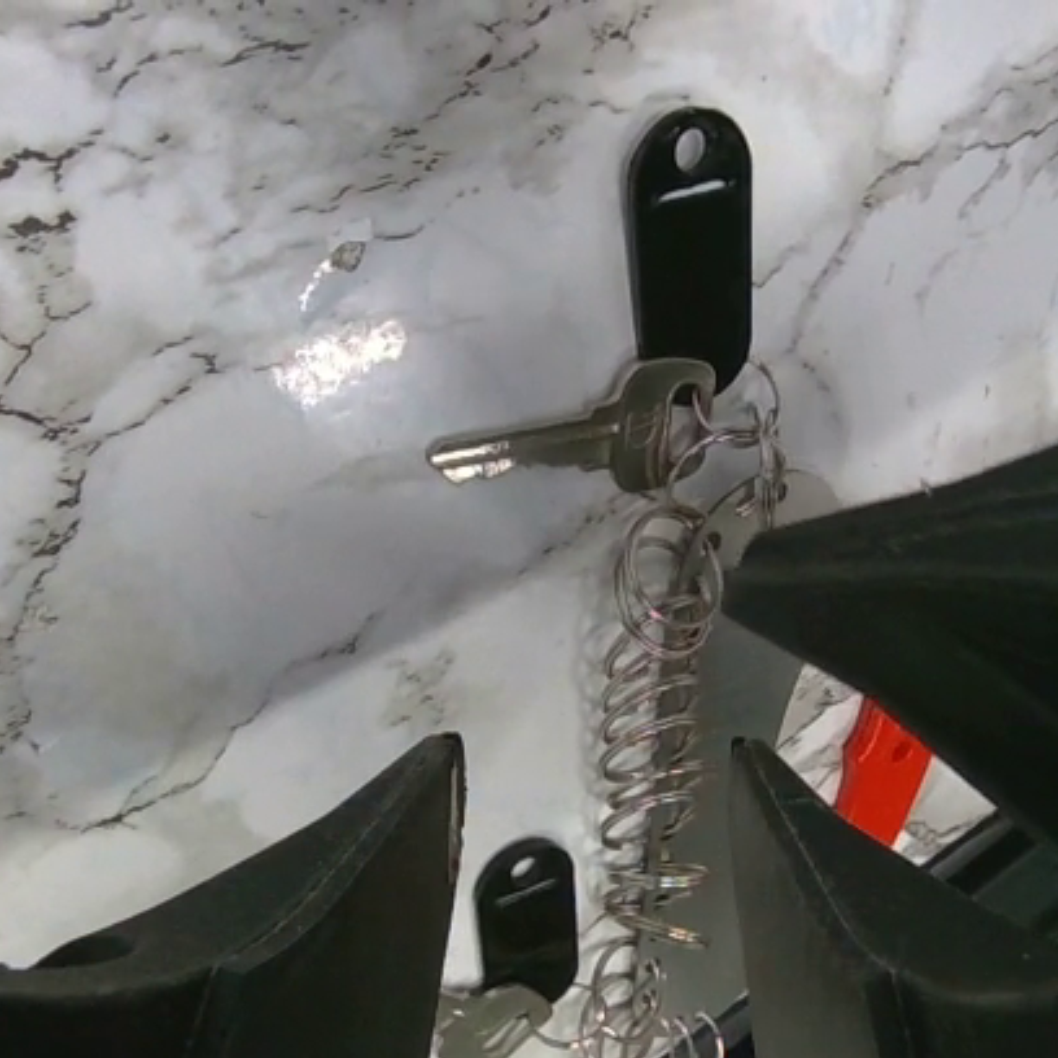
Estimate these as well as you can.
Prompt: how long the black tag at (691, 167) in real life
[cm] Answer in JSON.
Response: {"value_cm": 3.8}

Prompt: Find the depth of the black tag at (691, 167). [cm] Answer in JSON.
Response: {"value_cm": 16.2}

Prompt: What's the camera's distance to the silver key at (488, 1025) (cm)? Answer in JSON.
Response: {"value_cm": 22.2}

